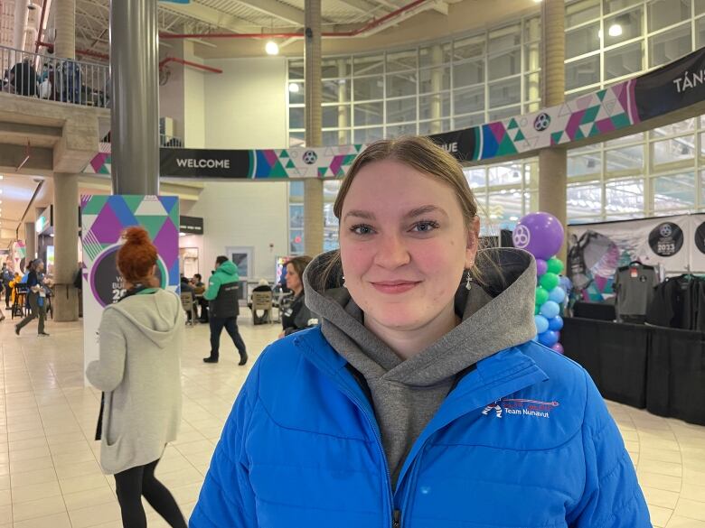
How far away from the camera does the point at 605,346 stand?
6094 mm

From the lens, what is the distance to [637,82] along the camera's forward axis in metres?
7.77

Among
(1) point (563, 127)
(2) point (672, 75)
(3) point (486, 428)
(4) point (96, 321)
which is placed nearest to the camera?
(3) point (486, 428)

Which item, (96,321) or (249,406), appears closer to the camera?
(249,406)

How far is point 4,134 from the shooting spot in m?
10.0

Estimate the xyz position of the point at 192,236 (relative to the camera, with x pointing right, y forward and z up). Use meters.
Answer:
(-6.54, 20.89, 1.11)

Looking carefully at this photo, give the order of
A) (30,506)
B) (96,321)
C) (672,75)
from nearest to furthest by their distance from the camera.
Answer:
(30,506) → (96,321) → (672,75)

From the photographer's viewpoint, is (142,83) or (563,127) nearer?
(142,83)

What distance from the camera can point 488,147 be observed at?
421 inches

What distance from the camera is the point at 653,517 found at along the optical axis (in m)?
3.24

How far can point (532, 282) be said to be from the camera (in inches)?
42.0

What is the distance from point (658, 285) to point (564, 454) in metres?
7.06

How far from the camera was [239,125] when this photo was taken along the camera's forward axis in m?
20.6

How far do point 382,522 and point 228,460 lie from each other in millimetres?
382

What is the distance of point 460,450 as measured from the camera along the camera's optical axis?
0.90 metres

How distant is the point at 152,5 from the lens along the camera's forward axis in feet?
19.1

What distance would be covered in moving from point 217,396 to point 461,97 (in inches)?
610

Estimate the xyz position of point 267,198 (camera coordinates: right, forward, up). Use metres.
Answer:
(-3.41, 20.58, 2.66)

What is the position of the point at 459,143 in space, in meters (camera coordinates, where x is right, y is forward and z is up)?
(2.35, 11.20, 2.64)

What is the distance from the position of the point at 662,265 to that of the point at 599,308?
144 centimetres

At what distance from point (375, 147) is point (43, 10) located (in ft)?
64.5

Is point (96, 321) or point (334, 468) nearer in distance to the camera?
point (334, 468)

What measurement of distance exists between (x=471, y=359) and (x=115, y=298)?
579 centimetres
